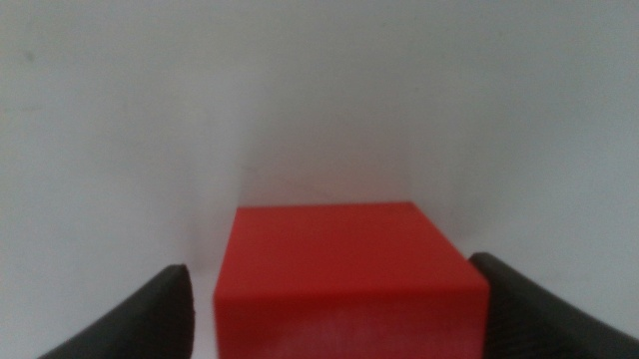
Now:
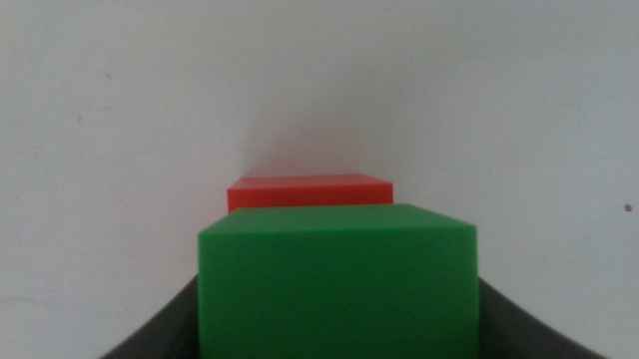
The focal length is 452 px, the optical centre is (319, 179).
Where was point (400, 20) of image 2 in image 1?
out of view
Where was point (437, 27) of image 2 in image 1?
out of view
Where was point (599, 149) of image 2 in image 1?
out of view
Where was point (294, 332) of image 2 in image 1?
out of view
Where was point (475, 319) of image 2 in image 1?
on the gripper
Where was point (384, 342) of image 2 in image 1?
out of view
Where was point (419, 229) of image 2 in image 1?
on the gripper
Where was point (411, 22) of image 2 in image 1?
out of view
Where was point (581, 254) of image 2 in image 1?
out of view
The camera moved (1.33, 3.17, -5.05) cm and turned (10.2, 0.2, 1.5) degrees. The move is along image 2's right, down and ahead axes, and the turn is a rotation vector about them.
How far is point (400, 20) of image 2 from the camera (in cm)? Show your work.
Same point in image 1: out of view, so can't triangulate
Estimated depth ≈ 19.3 cm
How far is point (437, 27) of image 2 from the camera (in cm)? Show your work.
Same point in image 1: out of view, so can't triangulate
Estimated depth ≈ 19.4 cm
